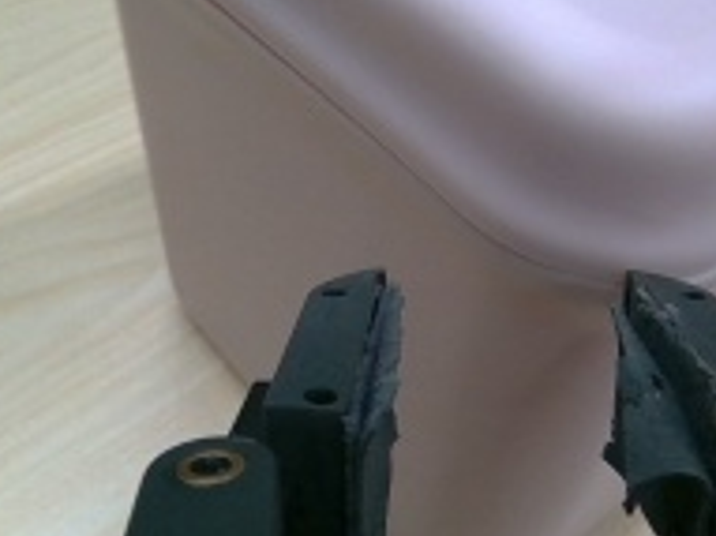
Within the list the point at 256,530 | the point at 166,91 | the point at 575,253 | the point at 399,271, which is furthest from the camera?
the point at 166,91

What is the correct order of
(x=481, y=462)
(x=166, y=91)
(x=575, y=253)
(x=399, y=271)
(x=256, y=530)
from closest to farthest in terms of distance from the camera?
1. (x=256, y=530)
2. (x=575, y=253)
3. (x=399, y=271)
4. (x=481, y=462)
5. (x=166, y=91)

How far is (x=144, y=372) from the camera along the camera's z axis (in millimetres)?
247

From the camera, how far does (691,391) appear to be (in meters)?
0.078

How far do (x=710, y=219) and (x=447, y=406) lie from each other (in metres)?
0.062

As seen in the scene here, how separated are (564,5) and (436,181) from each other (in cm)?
2.9

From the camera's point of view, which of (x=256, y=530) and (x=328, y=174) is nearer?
(x=256, y=530)

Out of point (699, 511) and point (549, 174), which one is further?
point (549, 174)

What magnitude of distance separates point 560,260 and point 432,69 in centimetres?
3.2

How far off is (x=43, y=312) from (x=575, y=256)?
0.205m

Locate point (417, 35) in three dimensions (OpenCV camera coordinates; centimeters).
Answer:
(0.9, -3.2, 11.2)

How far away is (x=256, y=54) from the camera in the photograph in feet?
0.477

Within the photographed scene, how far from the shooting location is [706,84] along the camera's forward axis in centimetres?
10.1

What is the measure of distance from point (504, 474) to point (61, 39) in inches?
11.84

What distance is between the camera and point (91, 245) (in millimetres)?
283

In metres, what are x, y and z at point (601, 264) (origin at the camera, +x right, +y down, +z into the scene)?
(0.030, 0.000, 0.096)

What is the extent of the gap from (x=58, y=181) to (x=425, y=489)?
0.196 meters

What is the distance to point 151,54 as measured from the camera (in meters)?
0.186

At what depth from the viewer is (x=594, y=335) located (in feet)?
0.374

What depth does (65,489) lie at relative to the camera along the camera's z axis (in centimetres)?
22.0

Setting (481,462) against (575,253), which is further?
(481,462)

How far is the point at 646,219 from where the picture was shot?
105 mm

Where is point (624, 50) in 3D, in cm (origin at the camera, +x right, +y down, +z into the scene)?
(3.4, -2.8, 10.2)
